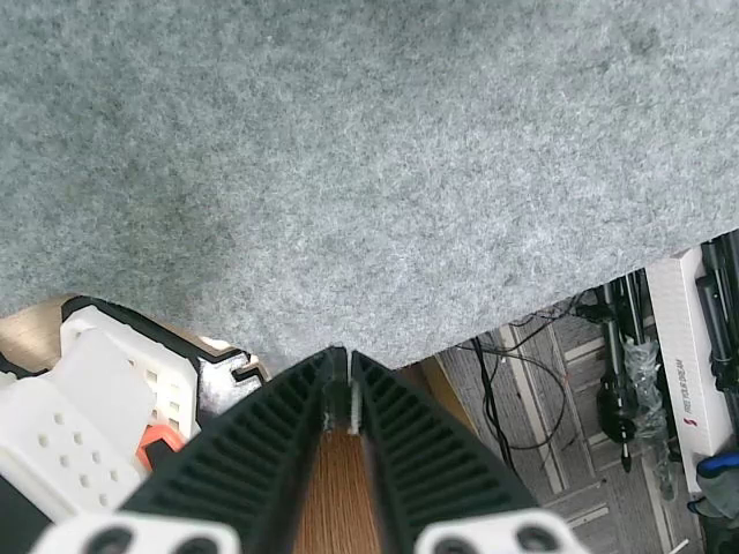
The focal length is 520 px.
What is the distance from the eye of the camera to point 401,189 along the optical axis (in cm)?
22.8

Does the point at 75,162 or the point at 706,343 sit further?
the point at 706,343

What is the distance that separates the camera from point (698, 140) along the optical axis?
24.0 cm

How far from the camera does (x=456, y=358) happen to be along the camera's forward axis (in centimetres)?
115.8

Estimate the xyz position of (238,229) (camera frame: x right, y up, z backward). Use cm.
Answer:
(-6.1, 2.1, -22.3)

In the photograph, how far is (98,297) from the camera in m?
0.224

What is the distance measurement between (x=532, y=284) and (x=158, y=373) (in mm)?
177

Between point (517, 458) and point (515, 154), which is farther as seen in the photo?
point (517, 458)

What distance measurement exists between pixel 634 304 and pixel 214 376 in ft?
3.395

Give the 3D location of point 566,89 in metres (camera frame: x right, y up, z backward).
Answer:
(0.079, 0.081, -0.224)

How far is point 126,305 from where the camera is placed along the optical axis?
227 millimetres

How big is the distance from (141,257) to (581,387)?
1.182 metres

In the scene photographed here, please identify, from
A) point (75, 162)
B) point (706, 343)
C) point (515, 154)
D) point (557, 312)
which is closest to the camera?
point (75, 162)

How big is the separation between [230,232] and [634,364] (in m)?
1.103

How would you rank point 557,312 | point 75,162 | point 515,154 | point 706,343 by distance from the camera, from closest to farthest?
1. point 75,162
2. point 515,154
3. point 706,343
4. point 557,312

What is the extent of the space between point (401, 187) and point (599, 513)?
56.17 inches

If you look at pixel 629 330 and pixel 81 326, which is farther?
pixel 629 330

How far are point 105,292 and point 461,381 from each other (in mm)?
1027

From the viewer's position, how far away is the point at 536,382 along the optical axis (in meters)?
1.204

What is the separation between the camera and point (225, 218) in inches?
8.69

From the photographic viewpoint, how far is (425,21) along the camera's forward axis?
20.6 cm

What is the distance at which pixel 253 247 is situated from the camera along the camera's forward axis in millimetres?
227

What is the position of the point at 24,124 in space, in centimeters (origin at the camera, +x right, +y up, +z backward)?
(-13.5, 5.8, -19.8)
